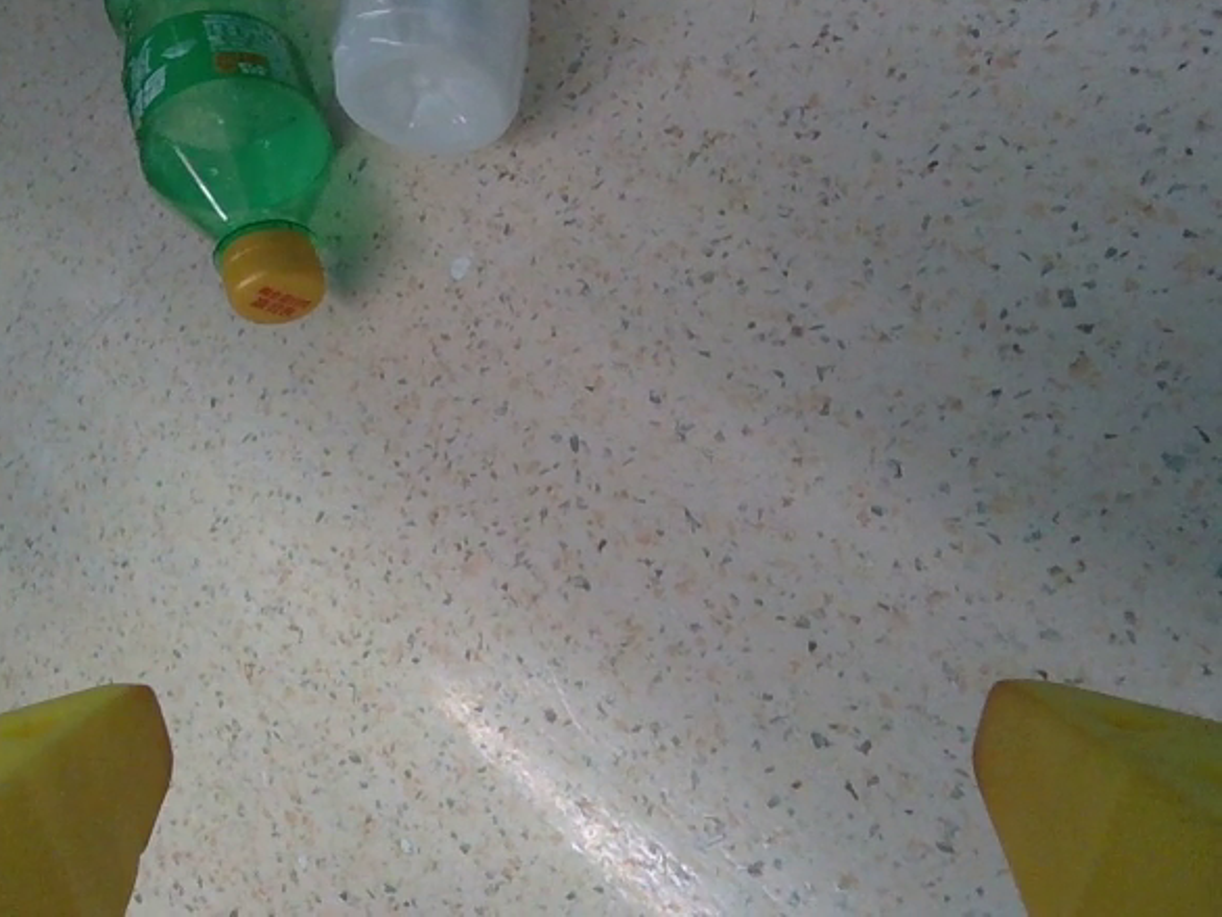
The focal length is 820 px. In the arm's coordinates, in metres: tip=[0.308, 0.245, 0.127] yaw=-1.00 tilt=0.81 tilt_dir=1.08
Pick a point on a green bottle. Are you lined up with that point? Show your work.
Green bottle: pixel (222, 72)
Going straight down, the gripper lands at: (791, 665)
Gap right in the picture ≈ -0.148 m
Gap up in the picture ≈ 0.176 m
Picture right, in the arm's axes = (cos(yaw), sin(yaw)) = (cos(-1.00), sin(-1.00)) = (0.540, -0.841)
Picture up, in the arm's axes = (-sin(yaw), cos(yaw)) = (0.841, 0.540)
Move = gap right × picture right + gap up × picture up = -0.148 × (0.540, -0.841) + 0.176 × (0.841, 0.540) = (0.068, 0.220) m
Goal = tip + move = (0.308, 0.245) + (0.068, 0.220) = (0.376, 0.465) m
Length of the move = √(0.068² + 0.220²) = 0.230 m
Lined up (within 0.02 m)? 0.230 ≥ 0.02, so no
